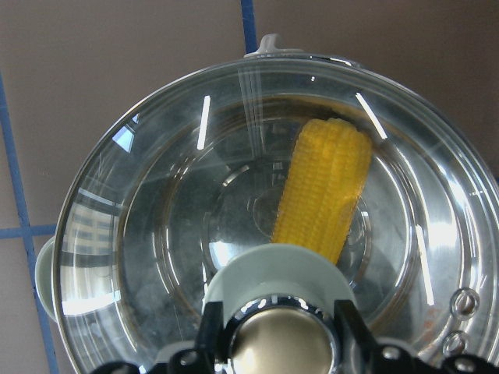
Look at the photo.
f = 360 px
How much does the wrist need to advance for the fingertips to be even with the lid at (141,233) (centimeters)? 8.1 centimeters.
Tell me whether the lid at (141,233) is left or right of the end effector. Left.
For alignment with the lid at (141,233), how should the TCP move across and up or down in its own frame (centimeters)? Left 8.5 centimeters, then up 2.1 centimeters.
